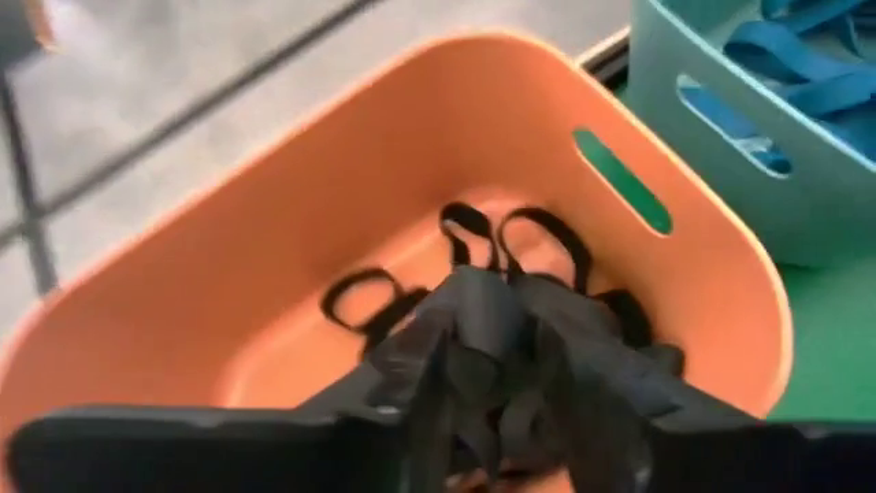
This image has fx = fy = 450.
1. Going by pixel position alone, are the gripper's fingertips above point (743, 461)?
yes
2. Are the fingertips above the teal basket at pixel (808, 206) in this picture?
no
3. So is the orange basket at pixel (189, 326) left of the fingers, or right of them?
left
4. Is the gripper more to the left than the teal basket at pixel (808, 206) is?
yes
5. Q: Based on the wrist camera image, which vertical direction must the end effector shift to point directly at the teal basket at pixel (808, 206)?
up
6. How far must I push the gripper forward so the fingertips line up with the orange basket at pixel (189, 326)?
11.7 centimeters
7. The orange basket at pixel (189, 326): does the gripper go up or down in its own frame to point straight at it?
down
